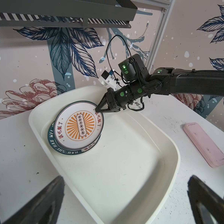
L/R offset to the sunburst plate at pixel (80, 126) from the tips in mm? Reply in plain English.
Maybe 163mm to the left.
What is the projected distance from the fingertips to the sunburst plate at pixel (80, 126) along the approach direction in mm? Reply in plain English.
340mm ahead.
